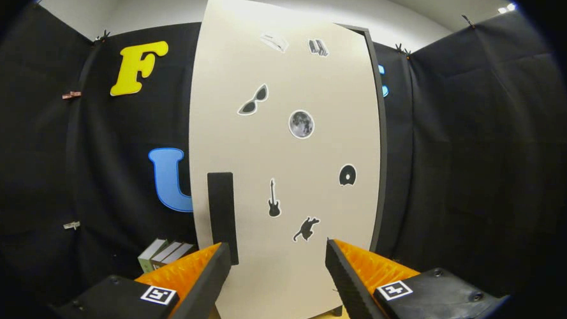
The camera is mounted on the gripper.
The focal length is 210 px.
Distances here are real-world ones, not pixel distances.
The point at x=377, y=12 and the point at x=402, y=63 sit about 24.1 inches from each other.
The point at x=176, y=237 lies at roughly 30.4 inches from the camera.
The depth of the point at x=393, y=205 is 44.7 inches.
The distance from the camera to the point at x=397, y=122 is 43.7 inches.
